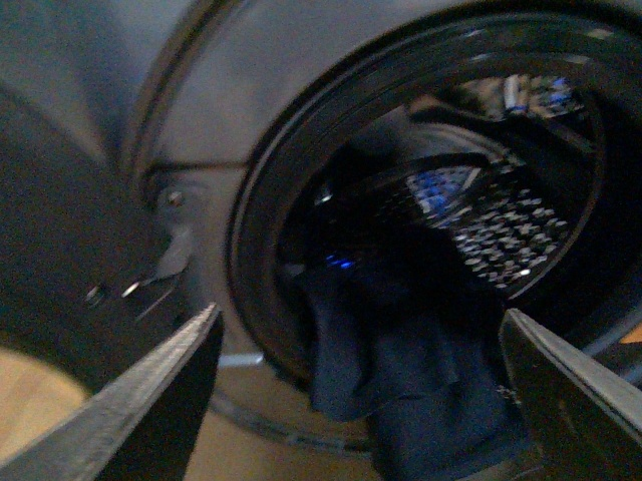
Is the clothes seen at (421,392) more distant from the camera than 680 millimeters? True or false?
False.
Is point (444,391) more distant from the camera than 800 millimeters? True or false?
False.
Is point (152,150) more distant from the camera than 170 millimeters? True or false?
True.
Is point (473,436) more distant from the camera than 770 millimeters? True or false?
False.
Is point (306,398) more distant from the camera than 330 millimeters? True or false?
True.
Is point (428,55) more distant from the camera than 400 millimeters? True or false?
False.
